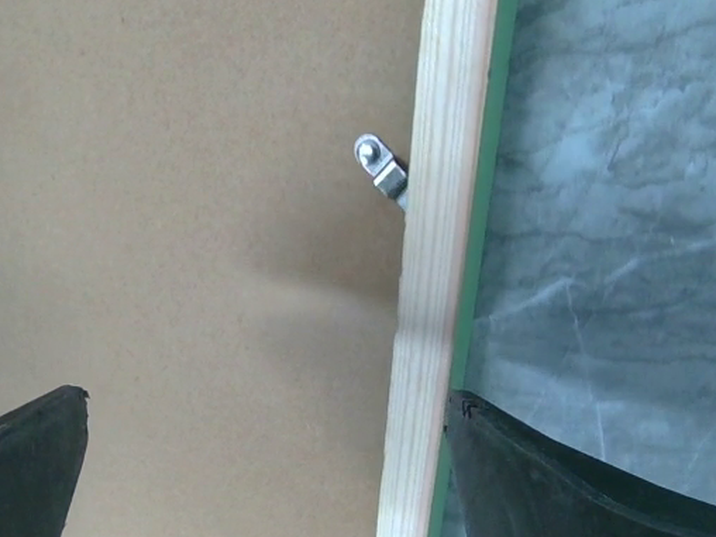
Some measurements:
What is the lateral distance, with direction, from the gripper tips to the rail at column 433, row 200 in millimeters?
=> Right: 40 mm
Along the approach direction, how far must the gripper still advance to reach the rail at column 433, row 200 in millimeters?
=> 33 mm
